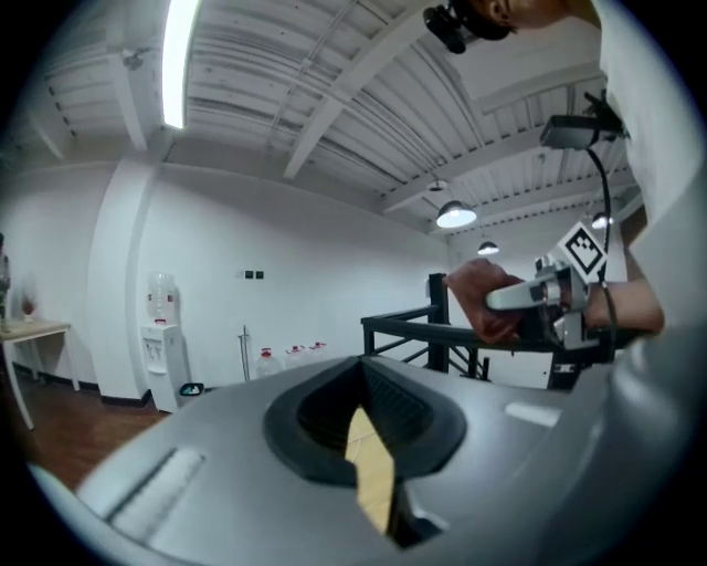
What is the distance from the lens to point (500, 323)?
19.8cm

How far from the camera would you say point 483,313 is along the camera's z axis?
8.47 inches

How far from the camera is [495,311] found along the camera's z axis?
203mm

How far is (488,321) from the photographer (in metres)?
0.208

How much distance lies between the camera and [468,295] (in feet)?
0.760

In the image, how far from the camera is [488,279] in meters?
0.214

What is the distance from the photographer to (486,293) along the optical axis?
0.706 ft
